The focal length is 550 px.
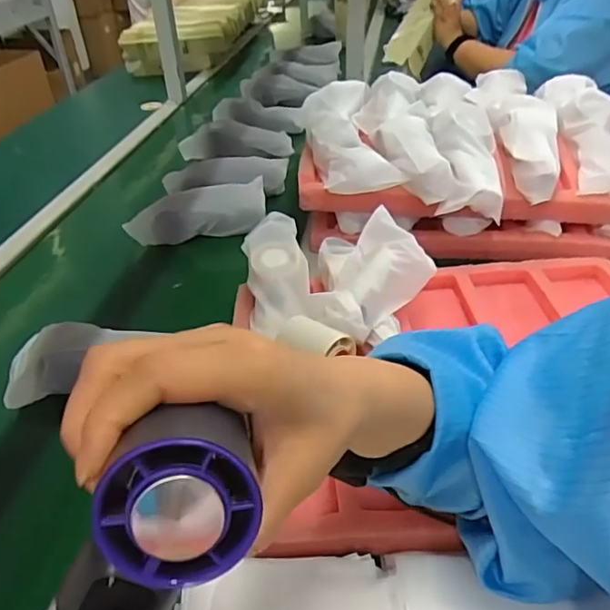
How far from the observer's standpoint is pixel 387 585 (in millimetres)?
338

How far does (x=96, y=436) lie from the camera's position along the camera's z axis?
0.175m

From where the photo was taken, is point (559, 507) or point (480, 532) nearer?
point (559, 507)

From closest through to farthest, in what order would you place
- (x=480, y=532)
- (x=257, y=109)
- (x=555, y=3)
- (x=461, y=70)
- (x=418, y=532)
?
1. (x=480, y=532)
2. (x=418, y=532)
3. (x=257, y=109)
4. (x=555, y=3)
5. (x=461, y=70)

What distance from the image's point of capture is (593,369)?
277 millimetres

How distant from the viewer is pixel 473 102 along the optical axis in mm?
731

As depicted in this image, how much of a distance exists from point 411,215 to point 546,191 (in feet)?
0.496

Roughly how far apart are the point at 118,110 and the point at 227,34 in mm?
389

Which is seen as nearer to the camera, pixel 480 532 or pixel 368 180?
pixel 480 532

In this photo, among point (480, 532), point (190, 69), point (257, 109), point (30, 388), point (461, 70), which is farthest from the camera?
point (190, 69)

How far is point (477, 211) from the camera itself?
642 millimetres

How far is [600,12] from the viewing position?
115.0 centimetres

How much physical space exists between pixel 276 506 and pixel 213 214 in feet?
1.950

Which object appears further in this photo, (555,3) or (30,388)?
(555,3)

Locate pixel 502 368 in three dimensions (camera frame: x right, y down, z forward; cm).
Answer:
(12.0, 3.9, 33.9)

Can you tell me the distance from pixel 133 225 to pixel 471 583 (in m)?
0.597

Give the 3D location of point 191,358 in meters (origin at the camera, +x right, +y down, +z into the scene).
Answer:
(-0.041, 0.019, 0.194)

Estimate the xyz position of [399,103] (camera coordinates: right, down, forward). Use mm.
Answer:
(129, -277, 773)

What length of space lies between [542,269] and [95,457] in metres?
0.583

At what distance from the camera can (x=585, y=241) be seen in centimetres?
68.3

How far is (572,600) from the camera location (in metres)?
0.328

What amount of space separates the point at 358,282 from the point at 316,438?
12.01 inches

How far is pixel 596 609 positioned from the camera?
0.324 m
